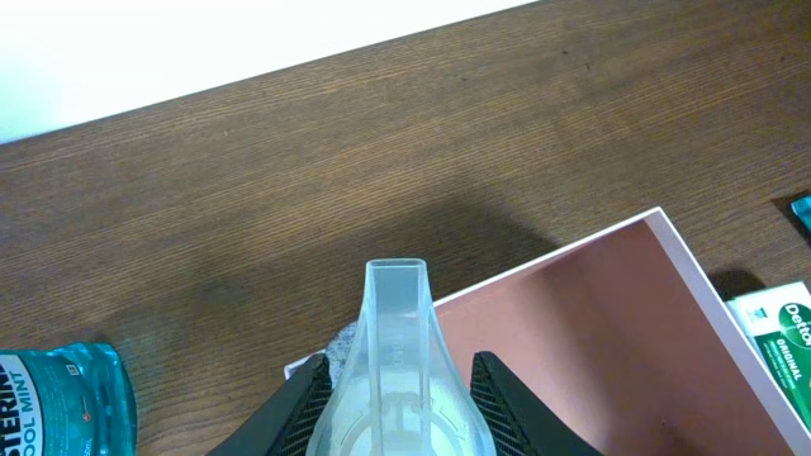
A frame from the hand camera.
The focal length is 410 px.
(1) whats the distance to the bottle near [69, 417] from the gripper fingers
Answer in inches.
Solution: 7.4 in.
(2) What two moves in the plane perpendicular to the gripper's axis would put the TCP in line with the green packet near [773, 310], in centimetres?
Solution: 23.0 cm to the right, 8.6 cm down.
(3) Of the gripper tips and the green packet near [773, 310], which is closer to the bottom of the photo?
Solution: The gripper tips.
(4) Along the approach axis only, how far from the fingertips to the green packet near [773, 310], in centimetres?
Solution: 13.6 cm.
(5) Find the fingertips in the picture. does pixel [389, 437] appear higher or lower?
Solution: Lower.
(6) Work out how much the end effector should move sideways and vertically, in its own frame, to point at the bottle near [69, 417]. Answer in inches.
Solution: 6.1 in to the left, 3.5 in down.
